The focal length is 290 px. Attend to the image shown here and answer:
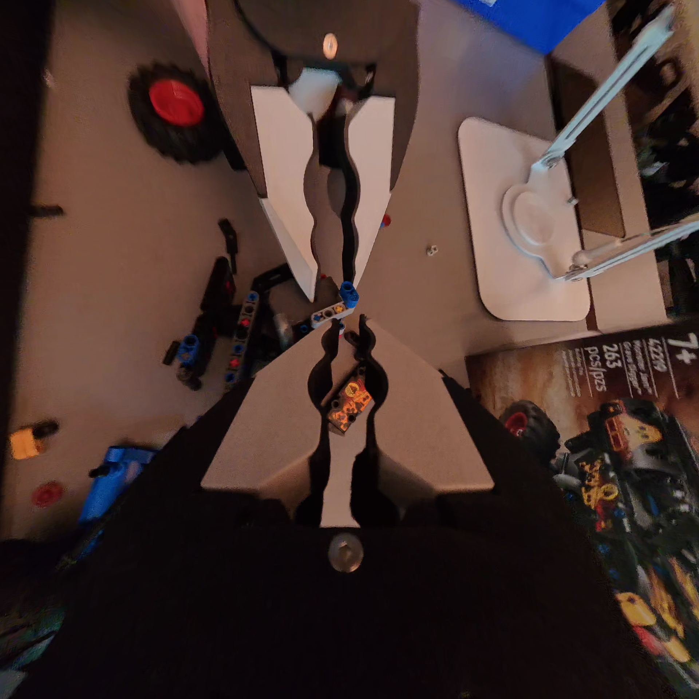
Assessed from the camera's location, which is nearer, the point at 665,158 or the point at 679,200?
the point at 679,200

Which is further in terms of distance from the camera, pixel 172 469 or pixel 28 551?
pixel 28 551

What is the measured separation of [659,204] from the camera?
4.662 feet

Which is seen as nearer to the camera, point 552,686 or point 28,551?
point 552,686

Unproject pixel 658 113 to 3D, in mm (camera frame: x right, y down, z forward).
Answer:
(1707, -1303, 1618)

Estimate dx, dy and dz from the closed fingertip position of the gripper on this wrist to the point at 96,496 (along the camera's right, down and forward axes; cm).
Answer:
(-13.8, 9.5, 0.6)

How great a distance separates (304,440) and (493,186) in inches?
14.03

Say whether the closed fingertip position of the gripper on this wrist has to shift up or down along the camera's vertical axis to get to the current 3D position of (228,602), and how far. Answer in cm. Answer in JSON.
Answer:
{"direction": "down", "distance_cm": 5.3}

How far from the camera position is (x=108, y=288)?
0.600ft

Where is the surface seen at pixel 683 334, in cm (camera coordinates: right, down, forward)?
(16.0, -0.7, 14.0)

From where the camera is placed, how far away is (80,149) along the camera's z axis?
188mm

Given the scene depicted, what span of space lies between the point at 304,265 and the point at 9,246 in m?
0.162

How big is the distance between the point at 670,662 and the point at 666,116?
2.401 metres

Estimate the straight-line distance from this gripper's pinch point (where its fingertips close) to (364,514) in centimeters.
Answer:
15.3

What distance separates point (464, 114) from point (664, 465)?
36.4 cm

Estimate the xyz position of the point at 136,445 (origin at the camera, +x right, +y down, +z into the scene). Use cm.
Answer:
(-12.8, 5.8, 17.7)

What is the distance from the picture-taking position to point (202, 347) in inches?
6.79

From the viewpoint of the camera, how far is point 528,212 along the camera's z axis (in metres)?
0.319

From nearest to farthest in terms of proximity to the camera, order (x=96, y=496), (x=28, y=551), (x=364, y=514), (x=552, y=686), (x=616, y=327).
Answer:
(x=552, y=686), (x=28, y=551), (x=96, y=496), (x=364, y=514), (x=616, y=327)

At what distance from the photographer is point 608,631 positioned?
44mm

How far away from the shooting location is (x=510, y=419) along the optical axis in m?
0.234

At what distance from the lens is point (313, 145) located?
0.136 meters

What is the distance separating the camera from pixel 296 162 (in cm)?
13.6

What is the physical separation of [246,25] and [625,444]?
266mm

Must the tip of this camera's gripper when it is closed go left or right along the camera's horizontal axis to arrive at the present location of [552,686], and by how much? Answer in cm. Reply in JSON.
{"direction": "right", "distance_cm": 2.5}

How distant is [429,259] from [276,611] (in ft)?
0.909

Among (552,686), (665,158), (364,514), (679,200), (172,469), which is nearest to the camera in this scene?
(552,686)
